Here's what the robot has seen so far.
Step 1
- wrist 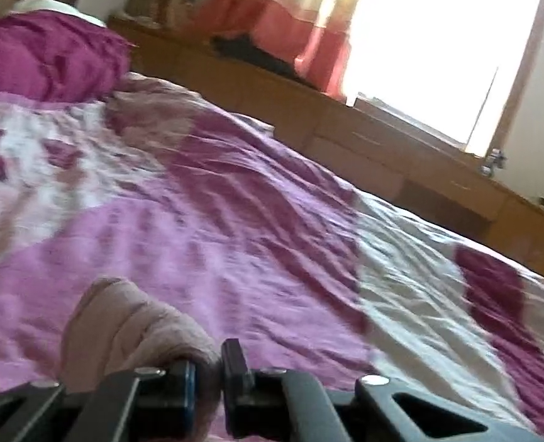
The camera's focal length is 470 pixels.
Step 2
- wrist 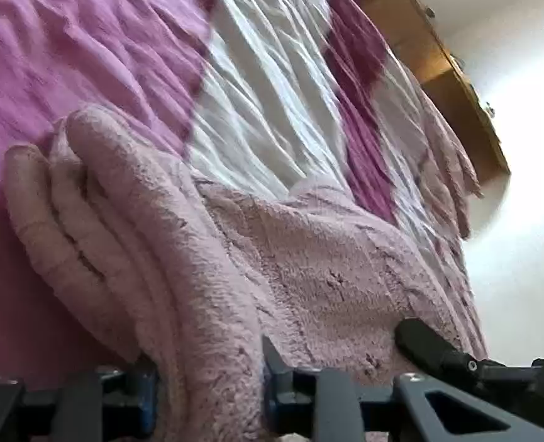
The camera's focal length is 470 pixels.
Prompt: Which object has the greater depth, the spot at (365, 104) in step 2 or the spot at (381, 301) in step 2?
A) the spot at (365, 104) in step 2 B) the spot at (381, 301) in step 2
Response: A

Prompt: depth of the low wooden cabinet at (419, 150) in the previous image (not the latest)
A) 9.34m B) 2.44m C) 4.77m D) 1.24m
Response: B

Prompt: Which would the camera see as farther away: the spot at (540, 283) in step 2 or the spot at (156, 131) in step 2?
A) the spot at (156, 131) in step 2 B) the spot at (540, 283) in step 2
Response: B

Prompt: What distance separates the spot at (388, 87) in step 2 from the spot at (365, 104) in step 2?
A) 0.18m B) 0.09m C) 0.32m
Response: A

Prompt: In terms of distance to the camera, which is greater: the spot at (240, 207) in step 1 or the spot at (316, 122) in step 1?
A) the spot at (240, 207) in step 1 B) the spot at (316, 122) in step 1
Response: B

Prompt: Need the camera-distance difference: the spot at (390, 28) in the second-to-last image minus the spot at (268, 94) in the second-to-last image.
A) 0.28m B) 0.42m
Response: B

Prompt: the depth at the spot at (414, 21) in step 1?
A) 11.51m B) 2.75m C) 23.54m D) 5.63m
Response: B

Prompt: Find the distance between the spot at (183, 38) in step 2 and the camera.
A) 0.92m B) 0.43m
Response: B

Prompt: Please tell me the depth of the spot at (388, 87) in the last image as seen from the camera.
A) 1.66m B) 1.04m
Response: B

